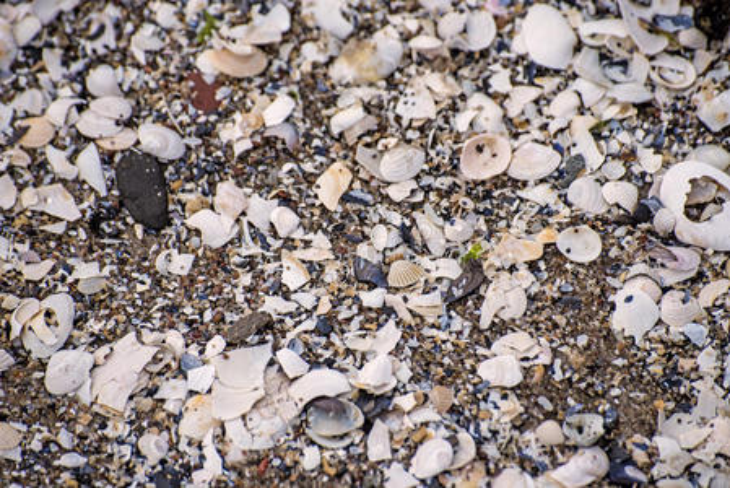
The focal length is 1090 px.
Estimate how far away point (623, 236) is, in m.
0.540
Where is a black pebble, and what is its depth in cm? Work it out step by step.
Pixel: (143, 189)
Edge pixels: (130, 153), (158, 230)
Apparent size = sqrt((158 - 130)^2 + (230 - 153)^2) = 82 px
Physical size ≈ 4.1 cm
Distance from the camera = focal length * physical size / apparent size = 1090 * 4.1 / 82 = 54.5 cm
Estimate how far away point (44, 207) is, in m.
0.558
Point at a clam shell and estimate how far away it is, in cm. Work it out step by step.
Pixel: (534, 161)
Edge pixels: (508, 169), (560, 155)
Apparent size = sqrt((560 - 508)^2 + (169 - 155)^2) = 54 px
Physical size ≈ 2.7 cm
Distance from the camera = focal length * physical size / apparent size = 1090 * 2.7 / 54 = 54.5 cm
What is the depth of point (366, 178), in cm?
56.0
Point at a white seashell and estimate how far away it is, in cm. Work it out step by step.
Pixel: (319, 386)
Edge pixels: (290, 392), (347, 378)
Apparent size = sqrt((347 - 290)^2 + (392 - 378)^2) = 59 px
Physical size ≈ 2.7 cm
Distance from the camera = focal length * physical size / apparent size = 1090 * 2.7 / 59 = 49.9 cm
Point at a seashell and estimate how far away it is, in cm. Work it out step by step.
Pixel: (234, 62)
Edge pixels: (199, 59), (267, 64)
Apparent size = sqrt((267 - 199)^2 + (64 - 59)^2) = 68 px
Physical size ≈ 3.7 cm
Distance from the camera = focal length * physical size / apparent size = 1090 * 3.7 / 68 = 59.3 cm
